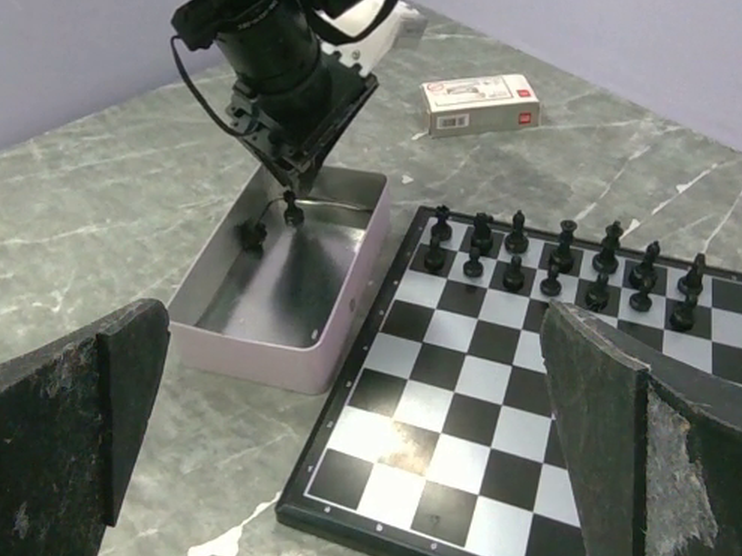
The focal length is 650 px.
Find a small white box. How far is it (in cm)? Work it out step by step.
Position in the image: (474, 105)
Edges: (425, 110), (539, 99)
Apparent span = sqrt((539 - 425)^2 + (110 - 99)^2) = 115 px
Actual span ≈ 11.5 cm
Distance from the camera = focal length * actual span / apparent span = 650 * 11.5 / 115 = 65.0 cm
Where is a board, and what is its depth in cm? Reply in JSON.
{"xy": [429, 486], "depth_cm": 37.9}
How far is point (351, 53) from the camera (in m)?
0.469
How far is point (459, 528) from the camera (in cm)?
36.1
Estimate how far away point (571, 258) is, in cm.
50.2
